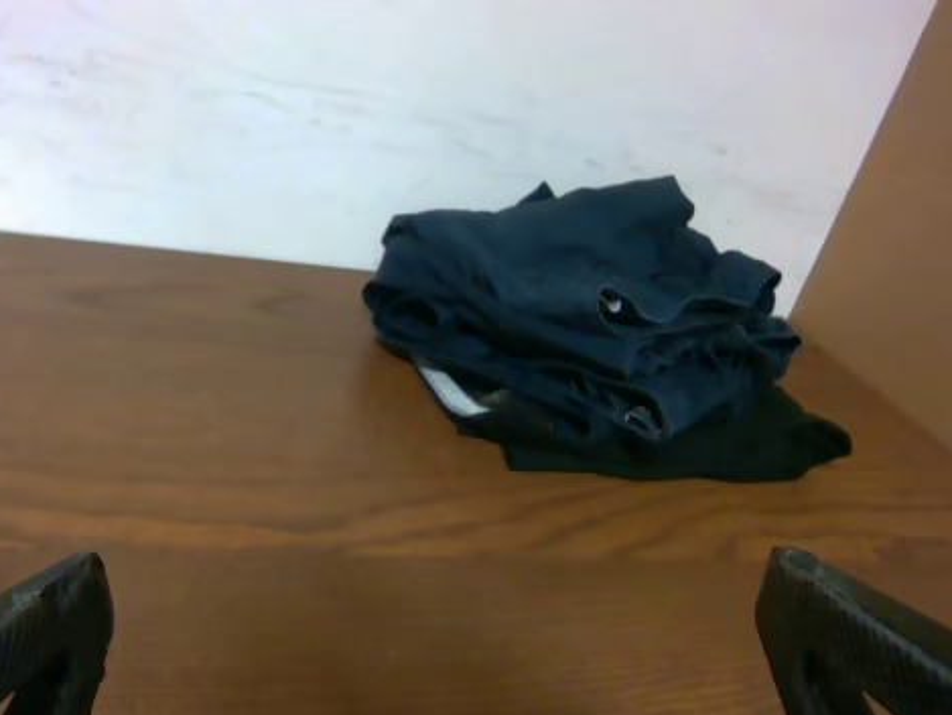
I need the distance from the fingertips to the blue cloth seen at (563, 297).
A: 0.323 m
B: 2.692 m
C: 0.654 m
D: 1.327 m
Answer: A
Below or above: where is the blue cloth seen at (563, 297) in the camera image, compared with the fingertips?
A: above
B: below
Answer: A
